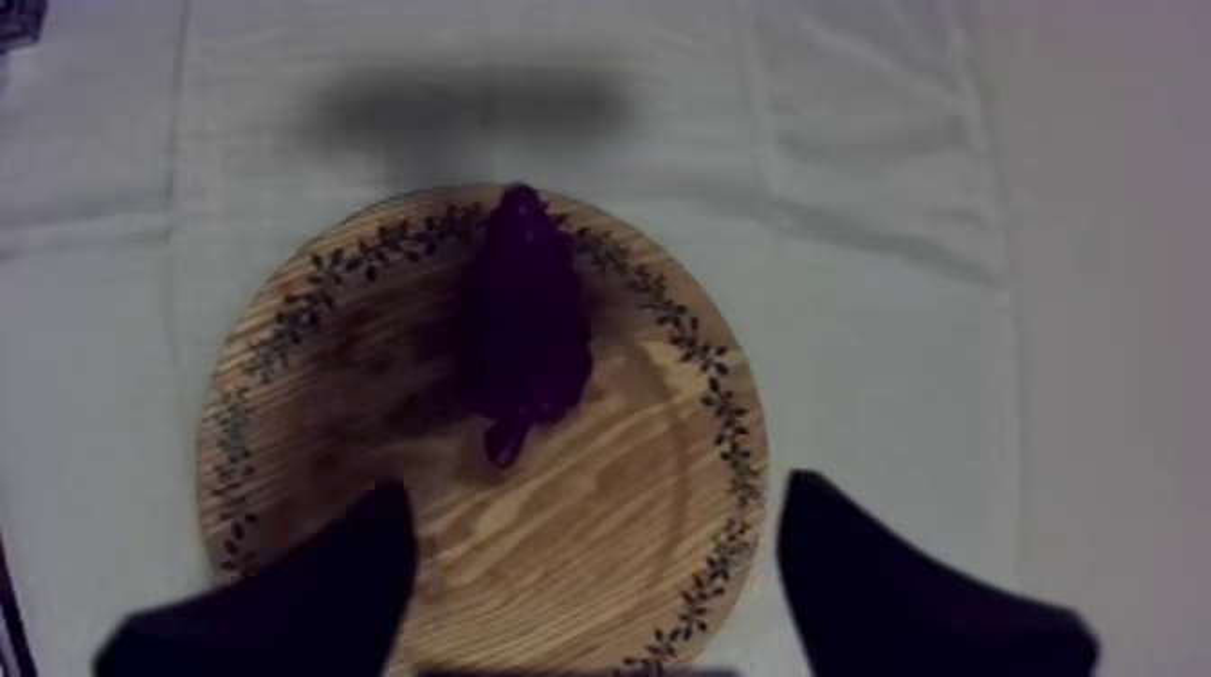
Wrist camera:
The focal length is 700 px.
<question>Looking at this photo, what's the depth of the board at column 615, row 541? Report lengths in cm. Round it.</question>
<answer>I'd say 37 centimeters.</answer>
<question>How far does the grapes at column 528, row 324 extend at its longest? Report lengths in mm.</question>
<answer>113 millimeters, roughly.</answer>
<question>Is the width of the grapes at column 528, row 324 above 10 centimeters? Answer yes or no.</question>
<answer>No.</answer>
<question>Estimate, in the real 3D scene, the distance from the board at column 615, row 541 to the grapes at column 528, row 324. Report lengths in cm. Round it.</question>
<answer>Estimated: 13 centimeters.</answer>
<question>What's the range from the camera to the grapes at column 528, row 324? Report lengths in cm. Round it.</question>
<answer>Around 31 centimeters.</answer>
